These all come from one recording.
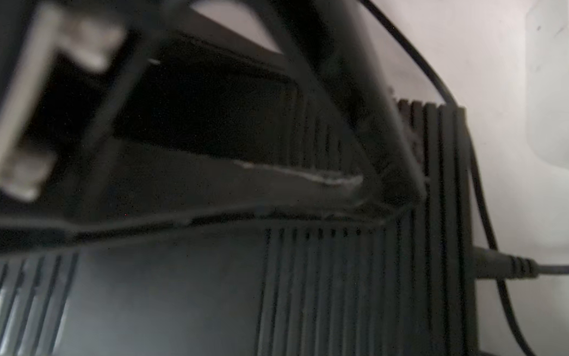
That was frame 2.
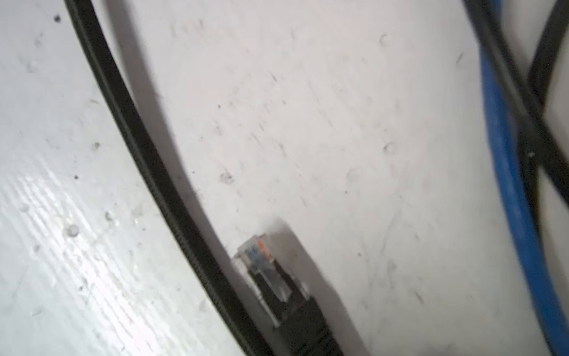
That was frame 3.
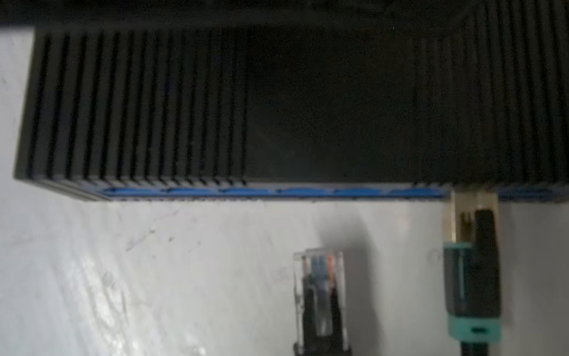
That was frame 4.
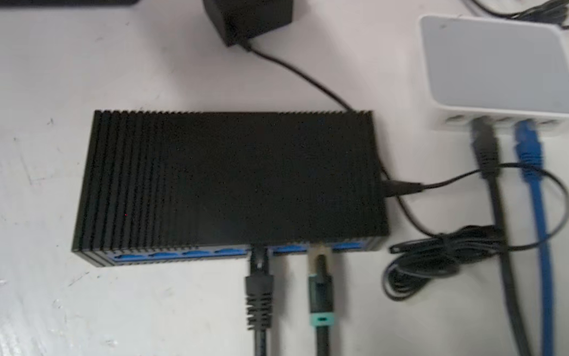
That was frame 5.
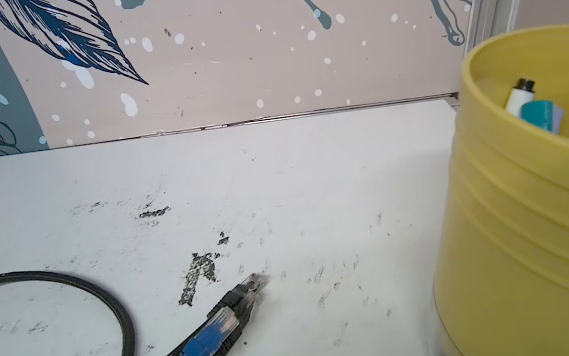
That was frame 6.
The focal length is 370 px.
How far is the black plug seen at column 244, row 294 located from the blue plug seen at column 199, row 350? 2.1 inches
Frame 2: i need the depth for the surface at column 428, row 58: 5.3 inches
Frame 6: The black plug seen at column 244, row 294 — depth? 9.6 inches
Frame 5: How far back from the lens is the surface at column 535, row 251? 7.7 inches
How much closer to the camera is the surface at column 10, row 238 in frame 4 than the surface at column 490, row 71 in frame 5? 4.0 inches
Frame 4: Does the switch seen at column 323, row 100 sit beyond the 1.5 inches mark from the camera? yes
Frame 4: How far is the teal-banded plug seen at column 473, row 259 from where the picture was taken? 3.3 inches
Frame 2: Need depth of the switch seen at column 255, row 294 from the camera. 3.2 inches
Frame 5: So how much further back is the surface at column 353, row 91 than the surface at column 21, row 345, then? 2.3 inches
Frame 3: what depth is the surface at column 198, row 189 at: 4.5 inches
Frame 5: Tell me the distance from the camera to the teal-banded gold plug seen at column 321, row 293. 6.7 inches
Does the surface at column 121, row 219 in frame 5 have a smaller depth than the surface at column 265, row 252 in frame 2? no
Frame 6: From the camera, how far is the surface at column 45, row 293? 11.3 inches
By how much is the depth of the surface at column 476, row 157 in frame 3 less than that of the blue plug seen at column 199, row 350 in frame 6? 3.6 inches
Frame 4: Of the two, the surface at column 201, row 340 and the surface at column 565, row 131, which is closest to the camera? the surface at column 565, row 131
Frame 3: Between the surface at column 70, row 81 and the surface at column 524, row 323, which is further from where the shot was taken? the surface at column 70, row 81
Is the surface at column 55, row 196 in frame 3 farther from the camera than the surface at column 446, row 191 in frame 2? yes
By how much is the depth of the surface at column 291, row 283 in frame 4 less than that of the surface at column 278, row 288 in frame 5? 3.2 inches
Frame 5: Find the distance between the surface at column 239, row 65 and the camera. 9.3 inches
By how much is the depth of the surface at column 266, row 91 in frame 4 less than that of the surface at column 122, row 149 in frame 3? 1.2 inches
